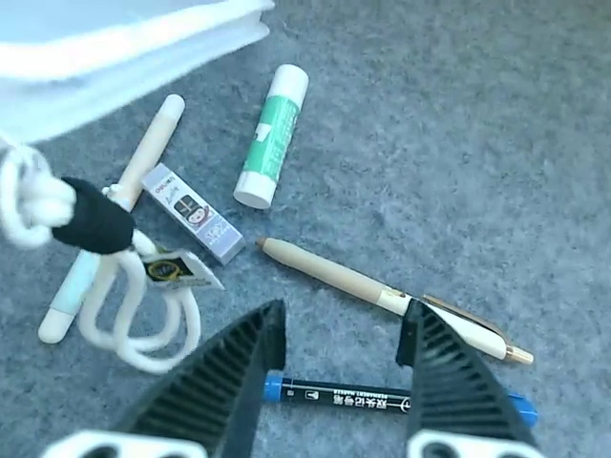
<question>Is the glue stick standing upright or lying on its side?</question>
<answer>Lying on its side</answer>
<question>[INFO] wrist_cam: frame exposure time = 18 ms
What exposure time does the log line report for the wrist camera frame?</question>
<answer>The log line reports an exposure time of 18 ms.</answer>
<question>Tell me how far it is between the beige pen near (371, 284) and the blue marker near (344, 398). [millimeters] No need to be exact. Say it as you would aloud.</question>
<answer>fifty-four millimetres</answer>
<question>How far is it from the green-and-white glue stick near (272, 134) over to the pale pen near (143, 157) in millimeters? No need to be exact. Say it as you would aloud.</question>
<answer>seventy millimetres</answer>
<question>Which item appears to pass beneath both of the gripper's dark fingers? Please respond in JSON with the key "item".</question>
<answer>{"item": "blue marker"}</answer>
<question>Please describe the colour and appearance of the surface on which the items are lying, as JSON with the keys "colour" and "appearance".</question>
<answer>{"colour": "grey", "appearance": "mottled and felt-like"}</answer>
